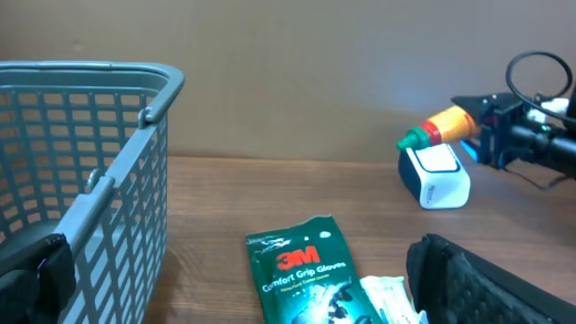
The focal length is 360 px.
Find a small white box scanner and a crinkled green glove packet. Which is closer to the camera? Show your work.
Small white box scanner: at (433, 174), depth ≈ 61.9 cm
Crinkled green glove packet: at (307, 285), depth ≈ 44.4 cm
Compare the depths: 44.4 < 61.9
Closer: crinkled green glove packet
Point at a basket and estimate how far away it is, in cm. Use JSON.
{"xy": [30, 137], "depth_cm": 49.8}
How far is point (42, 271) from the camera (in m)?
0.081
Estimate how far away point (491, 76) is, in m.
0.681
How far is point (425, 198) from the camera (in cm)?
62.1
